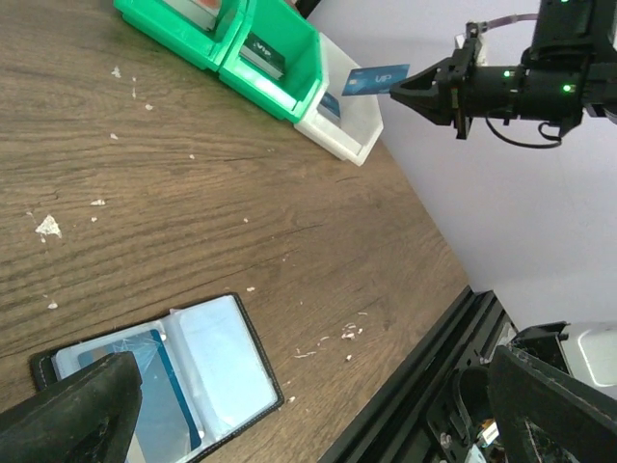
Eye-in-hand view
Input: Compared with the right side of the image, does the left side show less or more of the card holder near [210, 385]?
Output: more
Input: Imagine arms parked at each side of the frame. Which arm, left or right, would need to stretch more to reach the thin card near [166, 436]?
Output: right
